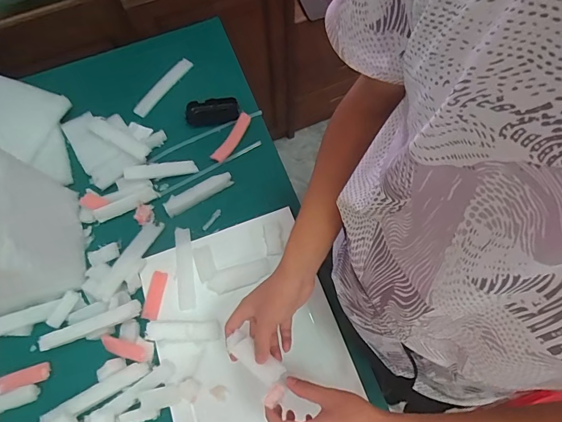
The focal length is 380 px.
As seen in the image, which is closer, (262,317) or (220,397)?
(262,317)

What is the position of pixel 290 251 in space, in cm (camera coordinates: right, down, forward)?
(1.2, 4.9, 47.0)

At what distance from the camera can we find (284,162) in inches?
65.63

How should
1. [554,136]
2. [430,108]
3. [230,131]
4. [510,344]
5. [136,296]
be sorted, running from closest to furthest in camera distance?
[554,136]
[430,108]
[510,344]
[136,296]
[230,131]

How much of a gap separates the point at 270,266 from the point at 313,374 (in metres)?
0.19

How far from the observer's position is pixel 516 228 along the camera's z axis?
23.8 centimetres

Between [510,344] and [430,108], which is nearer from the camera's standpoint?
[430,108]

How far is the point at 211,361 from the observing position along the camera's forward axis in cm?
63.6

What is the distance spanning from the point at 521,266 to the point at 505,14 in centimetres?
14.1

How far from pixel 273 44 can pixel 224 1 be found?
23.7cm

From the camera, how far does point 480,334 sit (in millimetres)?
323

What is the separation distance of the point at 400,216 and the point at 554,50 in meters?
0.20

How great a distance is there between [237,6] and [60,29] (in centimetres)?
42.6

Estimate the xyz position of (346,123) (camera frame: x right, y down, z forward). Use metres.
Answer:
(0.077, -0.104, 0.455)

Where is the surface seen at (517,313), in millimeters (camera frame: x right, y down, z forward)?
(171, 74, 277)

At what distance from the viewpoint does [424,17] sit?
0.24 m

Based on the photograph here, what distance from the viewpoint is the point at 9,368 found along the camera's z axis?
0.65 metres

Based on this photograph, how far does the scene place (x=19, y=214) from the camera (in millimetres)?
577

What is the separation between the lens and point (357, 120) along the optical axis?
0.45 m

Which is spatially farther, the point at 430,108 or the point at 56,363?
the point at 56,363

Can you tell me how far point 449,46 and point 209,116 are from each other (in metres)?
0.66

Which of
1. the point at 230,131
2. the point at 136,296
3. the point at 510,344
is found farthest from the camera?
the point at 230,131

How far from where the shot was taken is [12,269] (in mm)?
542
